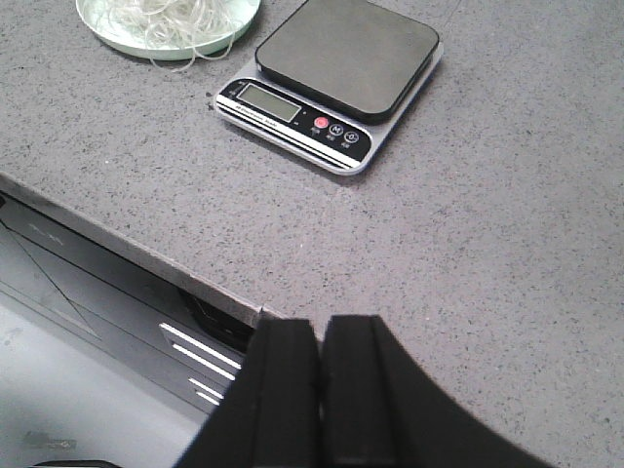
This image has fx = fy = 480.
nearest pick (the point at (499, 287), the point at (192, 78)): The point at (499, 287).
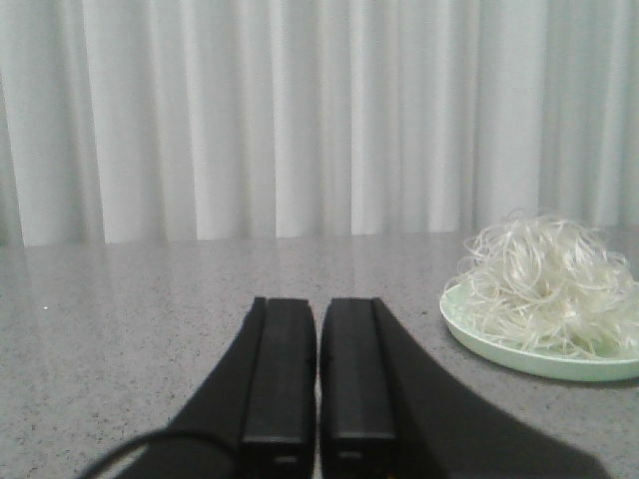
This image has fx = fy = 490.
nearest pick (the point at (576, 403), the point at (55, 85)): The point at (576, 403).
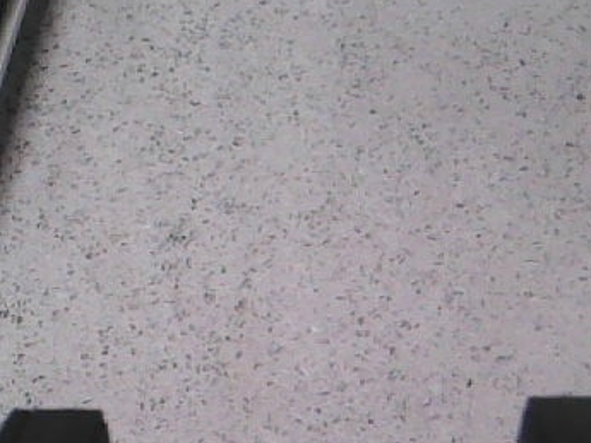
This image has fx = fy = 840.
nearest pick (the point at (225, 81), the point at (545, 351)): The point at (545, 351).
